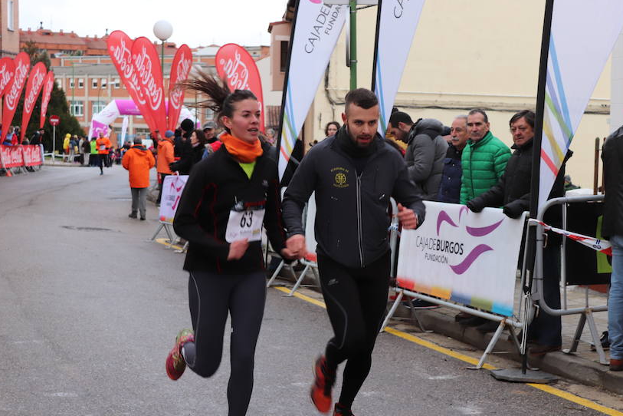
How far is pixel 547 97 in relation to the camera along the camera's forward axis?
21.8ft

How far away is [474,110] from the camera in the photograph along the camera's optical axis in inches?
335

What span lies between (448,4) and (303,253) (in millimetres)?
26912

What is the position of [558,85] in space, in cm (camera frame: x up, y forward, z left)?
(89, 662, -180)

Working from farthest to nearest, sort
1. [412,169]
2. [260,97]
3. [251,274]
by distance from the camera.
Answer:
[260,97] → [412,169] → [251,274]

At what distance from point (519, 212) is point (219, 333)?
10.2 ft

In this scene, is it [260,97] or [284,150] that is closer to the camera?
[284,150]

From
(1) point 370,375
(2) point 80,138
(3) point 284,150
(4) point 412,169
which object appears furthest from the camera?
(2) point 80,138

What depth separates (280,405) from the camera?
5916 mm

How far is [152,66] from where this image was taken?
24723 mm

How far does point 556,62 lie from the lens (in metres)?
6.60

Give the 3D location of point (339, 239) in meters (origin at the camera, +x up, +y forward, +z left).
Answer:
(-0.18, 5.11, -0.16)

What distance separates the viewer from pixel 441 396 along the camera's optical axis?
6.24m

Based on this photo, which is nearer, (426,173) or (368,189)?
(368,189)

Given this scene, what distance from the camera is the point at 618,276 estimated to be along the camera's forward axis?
21.7 feet

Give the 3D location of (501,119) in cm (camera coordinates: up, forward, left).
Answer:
(307, 3150, -659)

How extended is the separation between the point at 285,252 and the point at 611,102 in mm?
8754

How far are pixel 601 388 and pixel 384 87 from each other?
4.66 metres

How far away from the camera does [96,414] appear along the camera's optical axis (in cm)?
557

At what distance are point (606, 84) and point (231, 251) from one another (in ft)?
92.4

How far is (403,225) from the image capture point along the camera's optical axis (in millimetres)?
5072

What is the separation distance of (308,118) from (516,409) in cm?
2728
